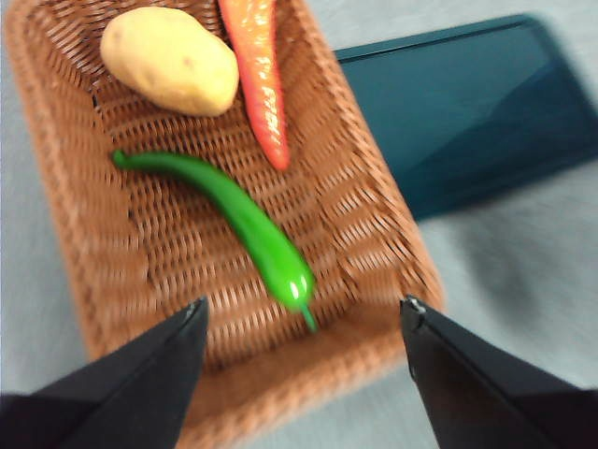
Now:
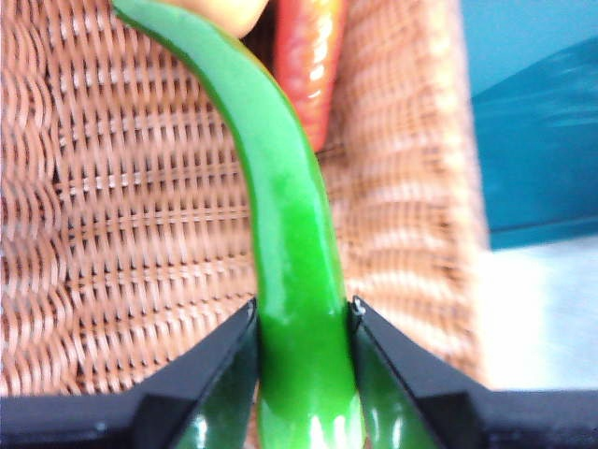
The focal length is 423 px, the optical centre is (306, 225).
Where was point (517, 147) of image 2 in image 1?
[412, 144]
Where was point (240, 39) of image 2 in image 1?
[223, 114]
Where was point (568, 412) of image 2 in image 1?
on the gripper
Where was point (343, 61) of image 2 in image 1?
[287, 113]
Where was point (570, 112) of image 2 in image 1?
[440, 117]
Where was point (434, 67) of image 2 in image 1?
[337, 100]
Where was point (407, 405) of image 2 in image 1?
on the gripper
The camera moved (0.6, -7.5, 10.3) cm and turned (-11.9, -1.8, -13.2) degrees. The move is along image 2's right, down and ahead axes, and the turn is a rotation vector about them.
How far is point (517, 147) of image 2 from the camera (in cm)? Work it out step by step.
Same point in image 1: (412, 144)
Lens distortion: small
Without the rotation = (412, 144) rotated by (11.9, 1.8, 13.2) degrees = (460, 78)
Parallax in y = 78 - 147 = -69 px
Pixels from centre = 78 - 225 = -147 px
Depth = (focal length * move down - pixels from centre * move ahead) / parallax = (423 * (-7.5) - (-147) * 10.3) / (-69) = (-3172.5 - (-1514.1)) / (-69) = -1658.4 / (-69) = 24.0 cm
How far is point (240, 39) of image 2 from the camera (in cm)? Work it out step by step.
Same point in image 1: (223, 114)
Lens distortion: small
Without the rotation = (223, 114) rotated by (11.9, 1.8, 13.2) degrees = (270, -2)
Parallax in y = -2 - 39 = -41 px
Pixels from centre = -2 - 225 = -227 px
Depth = (focal length * move down - pixels from centre * move ahead) / parallax = (423 * (-7.5) - (-227) * 10.3) / (-41) = (-3172.5 - (-2338.1)) / (-41) = -834.4 / (-41) = 20.4 cm
